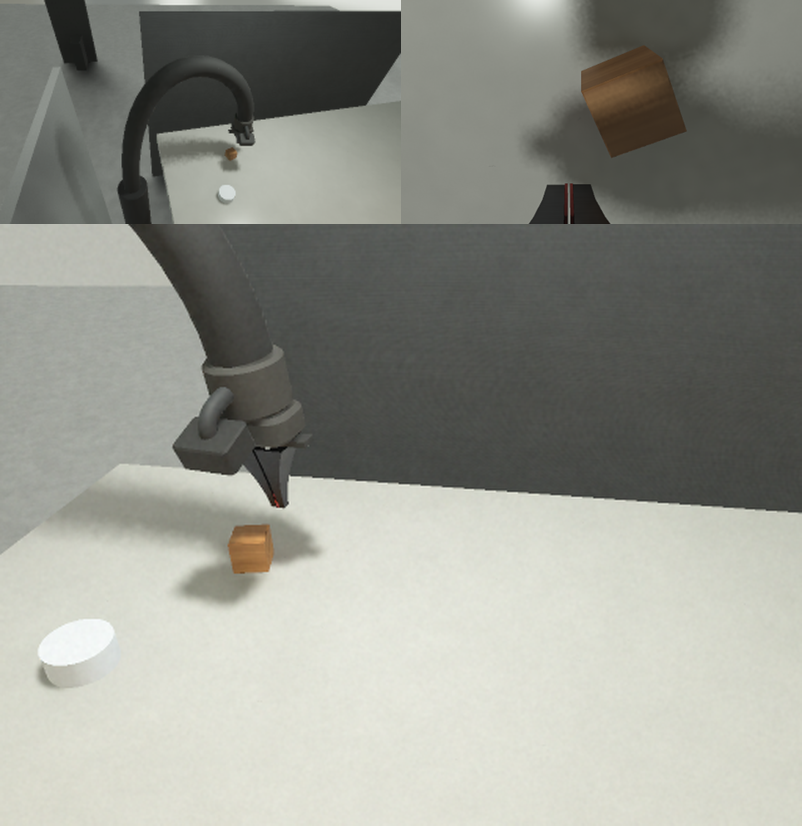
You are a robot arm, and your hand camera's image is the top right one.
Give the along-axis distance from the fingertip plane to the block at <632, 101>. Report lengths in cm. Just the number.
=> 1.9
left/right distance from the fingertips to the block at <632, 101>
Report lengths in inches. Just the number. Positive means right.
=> +0.9
